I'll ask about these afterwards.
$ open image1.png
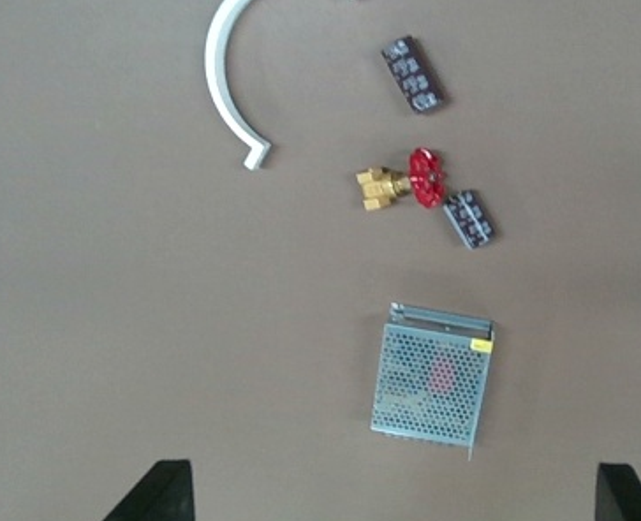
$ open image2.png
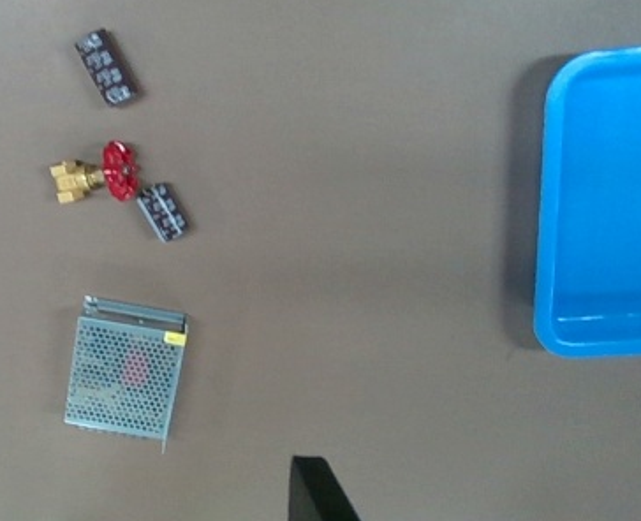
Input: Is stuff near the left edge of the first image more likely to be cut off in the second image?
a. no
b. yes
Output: b
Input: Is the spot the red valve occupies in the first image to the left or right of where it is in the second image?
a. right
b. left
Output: a
